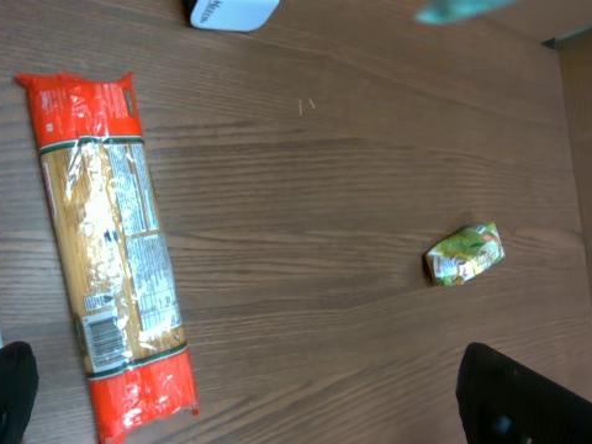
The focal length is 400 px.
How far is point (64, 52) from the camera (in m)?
0.34
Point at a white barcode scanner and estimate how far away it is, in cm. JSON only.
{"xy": [246, 17], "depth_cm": 40.9}
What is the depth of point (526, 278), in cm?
66.3
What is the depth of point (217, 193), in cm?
40.2
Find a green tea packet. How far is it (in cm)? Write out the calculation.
Pixel: (465, 254)
Opposite edges: (454, 235), (477, 274)
Apparent span = sqrt((477 - 454)^2 + (274 - 235)^2) = 45 px
True span: about 6.0 cm
Distance = focal length * true span / apparent span = 400 * 6.0 / 45 = 53.3 cm
